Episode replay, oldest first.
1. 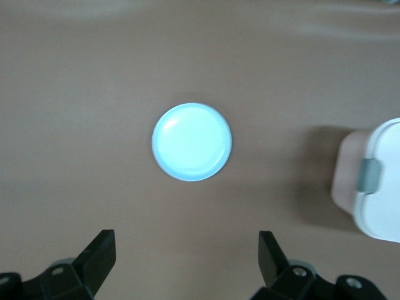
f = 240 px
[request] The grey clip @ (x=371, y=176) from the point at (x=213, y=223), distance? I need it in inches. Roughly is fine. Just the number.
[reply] 14
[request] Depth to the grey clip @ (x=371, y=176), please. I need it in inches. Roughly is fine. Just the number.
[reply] 18
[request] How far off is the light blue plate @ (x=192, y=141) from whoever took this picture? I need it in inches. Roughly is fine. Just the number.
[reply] 23
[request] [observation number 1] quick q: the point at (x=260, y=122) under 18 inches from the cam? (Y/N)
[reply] N
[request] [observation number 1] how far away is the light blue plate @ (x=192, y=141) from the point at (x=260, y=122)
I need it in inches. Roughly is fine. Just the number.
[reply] 7
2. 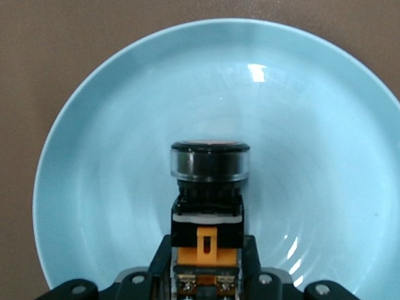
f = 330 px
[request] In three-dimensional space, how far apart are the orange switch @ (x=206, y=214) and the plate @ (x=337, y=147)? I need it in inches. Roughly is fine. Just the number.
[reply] 3
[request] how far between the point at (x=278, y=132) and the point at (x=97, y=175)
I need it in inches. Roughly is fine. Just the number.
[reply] 4
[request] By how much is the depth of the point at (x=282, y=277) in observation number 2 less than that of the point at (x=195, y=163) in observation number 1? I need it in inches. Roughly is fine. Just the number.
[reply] 18
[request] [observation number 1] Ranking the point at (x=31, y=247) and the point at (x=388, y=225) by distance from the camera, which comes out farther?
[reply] point at (x=31, y=247)
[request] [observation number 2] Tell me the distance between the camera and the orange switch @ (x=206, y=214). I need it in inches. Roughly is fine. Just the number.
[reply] 5
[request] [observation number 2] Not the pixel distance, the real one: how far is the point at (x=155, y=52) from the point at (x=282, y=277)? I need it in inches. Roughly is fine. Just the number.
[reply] 4
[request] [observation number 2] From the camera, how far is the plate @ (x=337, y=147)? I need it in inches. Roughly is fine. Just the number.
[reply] 6
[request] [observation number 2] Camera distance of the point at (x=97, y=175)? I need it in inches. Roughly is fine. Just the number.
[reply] 7
